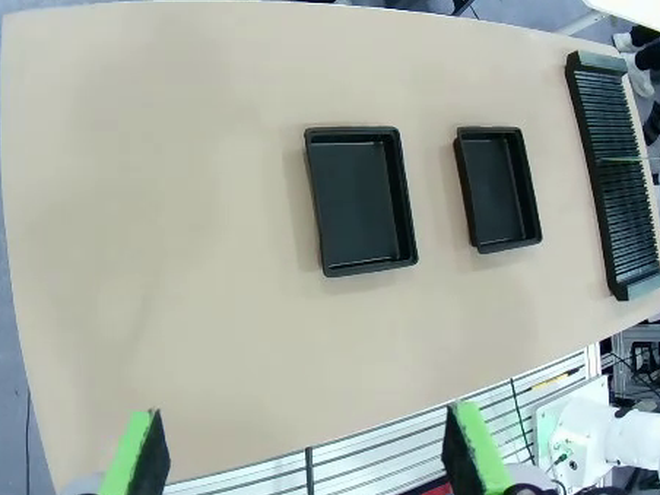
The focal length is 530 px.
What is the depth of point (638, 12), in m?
1.058
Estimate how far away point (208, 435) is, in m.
0.597
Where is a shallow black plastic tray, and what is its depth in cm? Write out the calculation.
Pixel: (355, 161)
Edge pixels: (314, 204), (406, 191)
Apparent size = √((406 − 314)² + (204 − 191)²) = 93 px
True size ≈ 12.7 cm
Depth = focal length × true size ÷ apparent size = 530 × 12.7 ÷ 93 = 72.4 cm
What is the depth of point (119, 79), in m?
0.585
